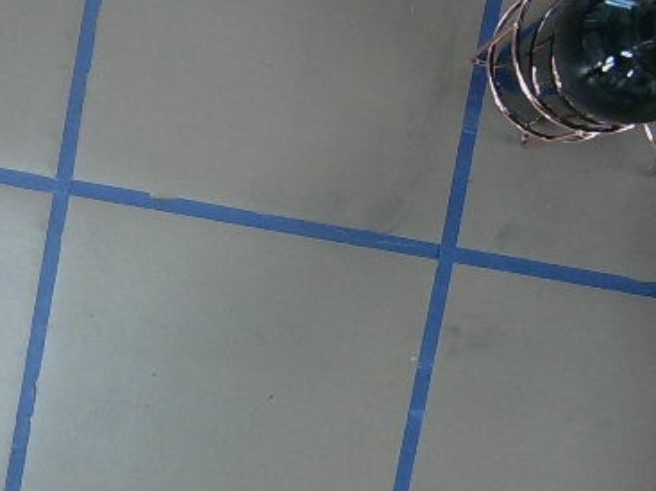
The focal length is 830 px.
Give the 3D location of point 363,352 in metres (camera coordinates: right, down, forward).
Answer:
(0.023, 0.068, 0.522)

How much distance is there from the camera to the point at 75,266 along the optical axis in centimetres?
51.6

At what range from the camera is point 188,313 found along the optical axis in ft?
1.702

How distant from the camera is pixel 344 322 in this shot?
1.709 ft

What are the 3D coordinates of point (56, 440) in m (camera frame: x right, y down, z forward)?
(-0.173, 0.124, 0.522)

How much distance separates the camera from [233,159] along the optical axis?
51.4 cm

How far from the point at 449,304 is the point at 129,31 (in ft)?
0.858

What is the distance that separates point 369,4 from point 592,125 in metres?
0.175

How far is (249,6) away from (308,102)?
0.069 meters

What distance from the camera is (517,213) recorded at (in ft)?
1.703

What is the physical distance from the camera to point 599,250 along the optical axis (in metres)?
0.521

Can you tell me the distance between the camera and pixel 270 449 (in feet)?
1.720

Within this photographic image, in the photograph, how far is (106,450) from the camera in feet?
1.715

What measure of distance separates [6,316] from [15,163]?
9.7cm

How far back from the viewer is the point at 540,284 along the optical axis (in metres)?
0.522

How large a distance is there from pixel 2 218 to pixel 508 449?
35.1 cm

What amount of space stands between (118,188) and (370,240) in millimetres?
161

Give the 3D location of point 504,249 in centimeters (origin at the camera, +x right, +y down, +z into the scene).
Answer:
(11.1, 0.2, 52.0)
